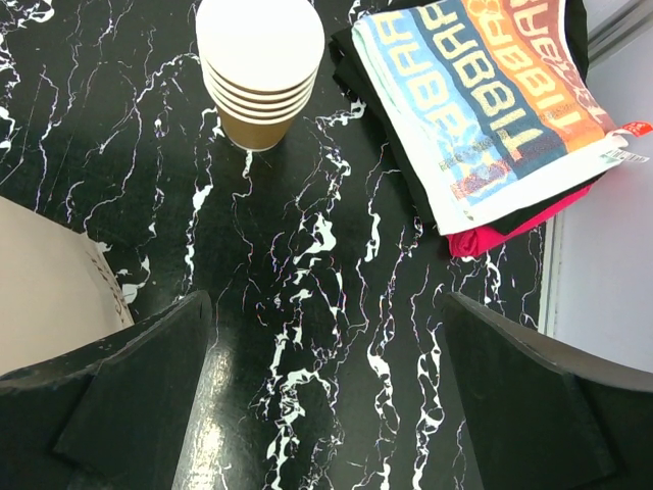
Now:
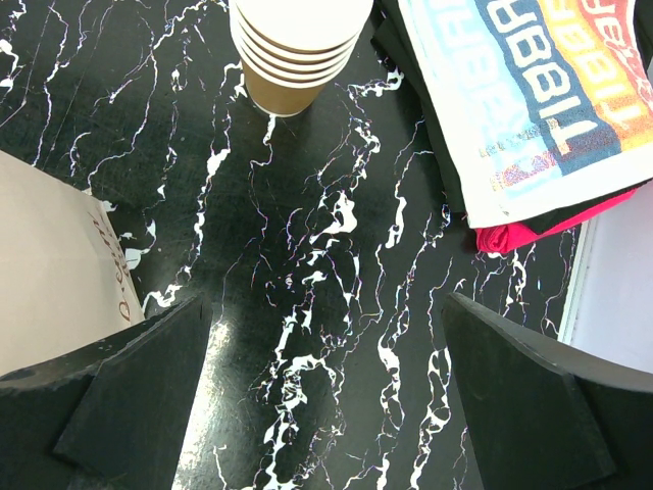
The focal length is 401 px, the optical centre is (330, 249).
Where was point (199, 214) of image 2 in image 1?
[188, 247]
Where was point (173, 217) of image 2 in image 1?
[165, 252]
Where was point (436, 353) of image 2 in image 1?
[423, 356]
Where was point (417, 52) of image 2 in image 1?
[375, 83]
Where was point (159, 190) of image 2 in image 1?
[150, 228]
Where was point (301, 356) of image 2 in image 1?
[295, 371]
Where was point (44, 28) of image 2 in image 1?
[37, 93]
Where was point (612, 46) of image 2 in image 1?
[549, 62]
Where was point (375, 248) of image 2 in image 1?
[356, 263]
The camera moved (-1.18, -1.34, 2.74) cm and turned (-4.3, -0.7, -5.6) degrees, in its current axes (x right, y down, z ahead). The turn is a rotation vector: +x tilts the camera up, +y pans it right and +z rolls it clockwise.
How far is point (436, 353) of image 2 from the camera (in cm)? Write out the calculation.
In image 1: (423, 356)
Lens distortion: small
With the camera's turn undone = (423, 356) rotated by (4.3, 0.7, 5.6) degrees = (417, 333)
Shift in y = 333 − 353 = -20 px
Pixels from centre = 333 − 249 = 84 px
Depth = (focal length × move down − pixels from centre × move ahead) ÷ shift = (401 × (-1.34) − 84 × 2.74) ÷ (-20) = (-537.34 − 230.16) ÷ (-20) = -767.5 ÷ (-20) = 38.4 cm
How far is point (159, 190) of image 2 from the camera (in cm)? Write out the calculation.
In image 1: (150, 228)
Lens distortion: small
With the camera's turn undone = (150, 228) rotated by (4.3, 0.7, 5.6) degrees = (159, 181)
Shift in y = 181 − 190 = -9 px, too small to triangulate
Estimated depth ≈ 34.4 cm
